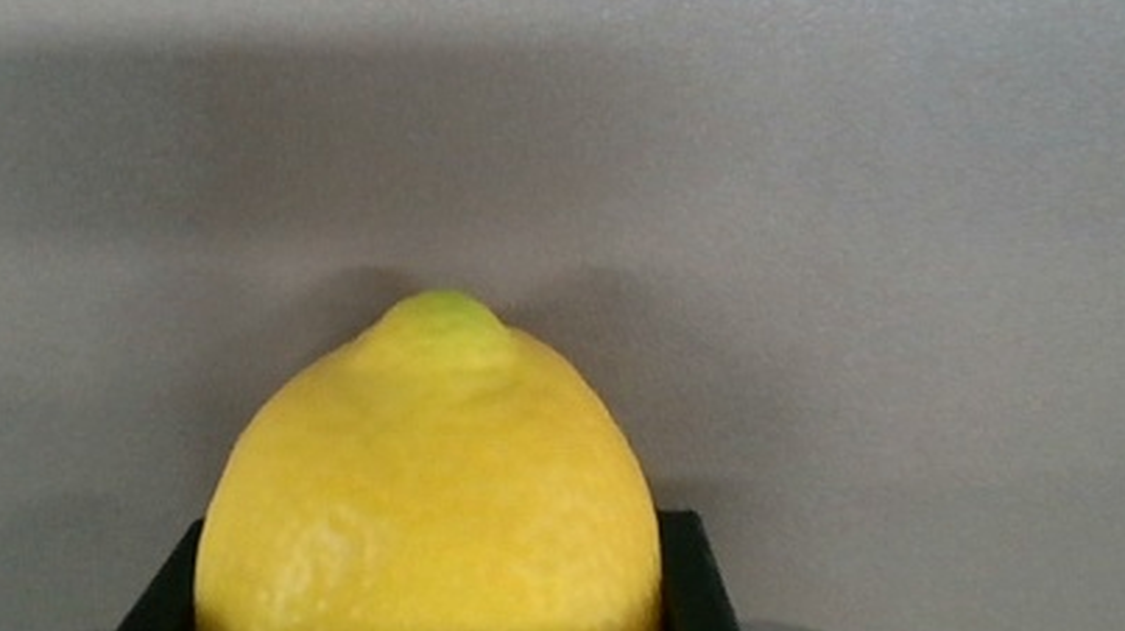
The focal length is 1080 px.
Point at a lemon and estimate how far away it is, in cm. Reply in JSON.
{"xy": [431, 570], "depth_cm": 11.4}
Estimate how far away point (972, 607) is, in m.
0.170
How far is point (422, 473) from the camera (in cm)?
12.0
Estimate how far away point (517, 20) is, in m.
0.155
